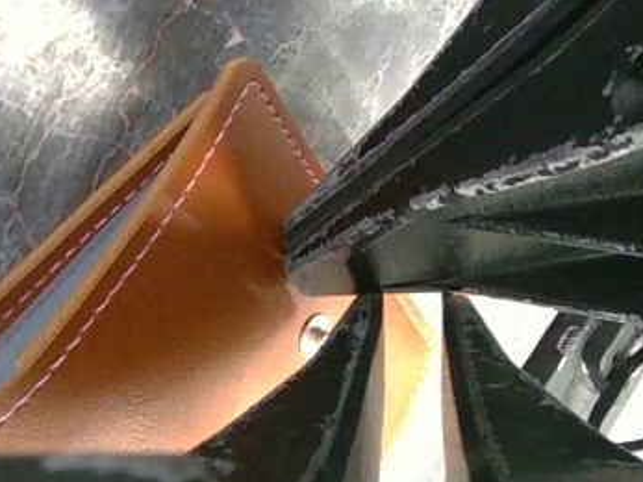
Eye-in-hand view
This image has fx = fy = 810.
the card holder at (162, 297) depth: 125 millimetres.
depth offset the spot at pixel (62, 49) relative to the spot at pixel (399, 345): -70 millimetres.
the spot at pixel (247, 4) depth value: 132 millimetres.
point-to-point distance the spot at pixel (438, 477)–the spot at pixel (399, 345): 109 millimetres.
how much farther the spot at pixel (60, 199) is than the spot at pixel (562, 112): 37 millimetres.
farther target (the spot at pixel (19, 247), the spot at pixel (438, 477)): The spot at pixel (438, 477).
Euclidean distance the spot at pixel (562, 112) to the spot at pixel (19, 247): 80 millimetres.
